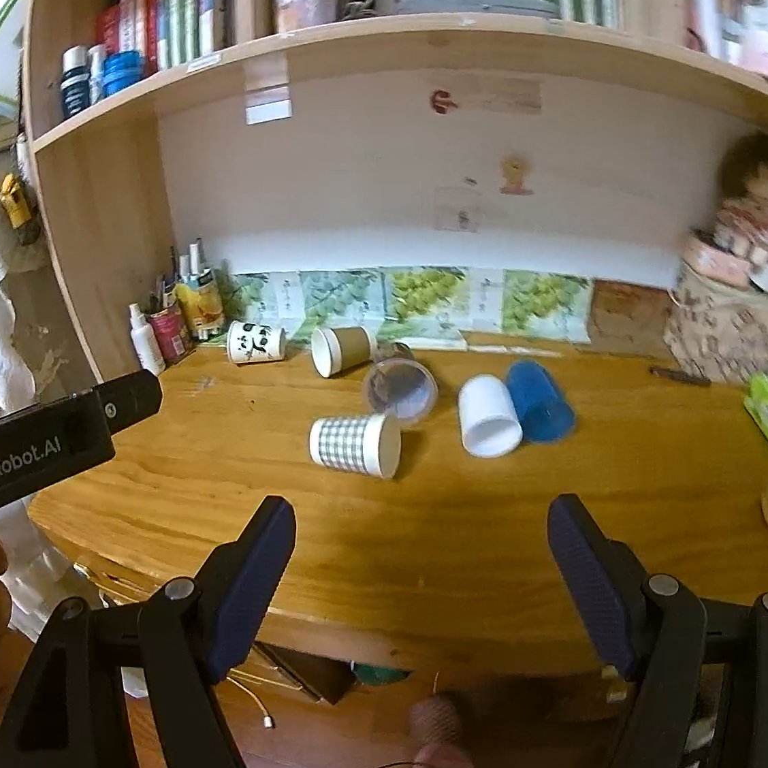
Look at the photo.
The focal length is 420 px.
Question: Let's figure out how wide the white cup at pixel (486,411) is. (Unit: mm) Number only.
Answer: 64

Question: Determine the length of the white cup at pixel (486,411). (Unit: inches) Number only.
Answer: 3.9

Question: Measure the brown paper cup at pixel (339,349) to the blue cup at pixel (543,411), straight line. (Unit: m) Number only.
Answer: 0.293

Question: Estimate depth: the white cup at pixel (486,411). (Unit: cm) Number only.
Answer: 45.5

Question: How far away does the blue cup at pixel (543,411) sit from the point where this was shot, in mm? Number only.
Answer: 466

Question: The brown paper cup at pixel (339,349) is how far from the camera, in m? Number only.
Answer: 0.585

